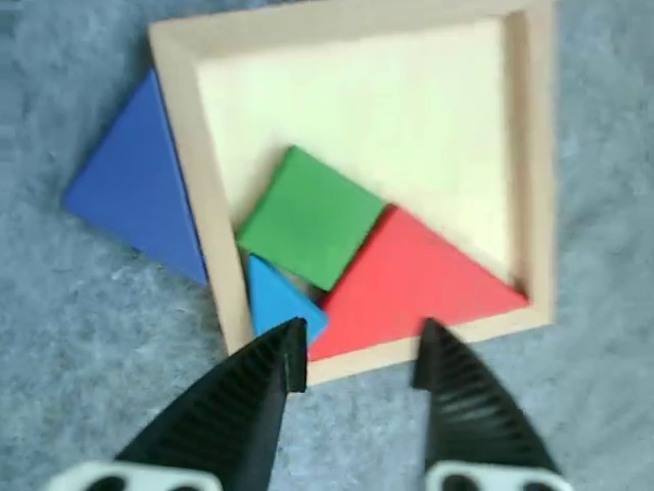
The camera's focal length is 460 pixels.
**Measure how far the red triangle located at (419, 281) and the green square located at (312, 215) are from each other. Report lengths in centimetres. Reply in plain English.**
The green square located at (312, 215) lies at a distance from the red triangle located at (419, 281) of about 4.6 cm.

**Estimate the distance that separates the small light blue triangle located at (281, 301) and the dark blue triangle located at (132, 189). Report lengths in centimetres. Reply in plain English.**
A string stretched from the small light blue triangle located at (281, 301) to the dark blue triangle located at (132, 189) would measure 5.6 cm.

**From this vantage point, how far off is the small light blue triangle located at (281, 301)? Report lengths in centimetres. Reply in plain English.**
The depth of the small light blue triangle located at (281, 301) is 15.1 cm.

